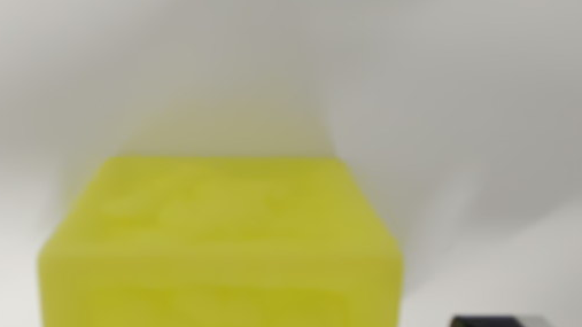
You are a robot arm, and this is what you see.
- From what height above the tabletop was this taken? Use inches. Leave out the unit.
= 5
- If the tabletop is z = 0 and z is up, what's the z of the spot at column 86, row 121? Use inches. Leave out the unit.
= 0
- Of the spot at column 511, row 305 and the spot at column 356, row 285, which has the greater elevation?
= spot at column 356, row 285
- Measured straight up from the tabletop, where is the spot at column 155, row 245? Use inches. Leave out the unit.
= 2
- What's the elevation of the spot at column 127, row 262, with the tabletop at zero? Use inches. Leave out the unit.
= 2
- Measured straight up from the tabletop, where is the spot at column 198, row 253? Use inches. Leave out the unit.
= 2
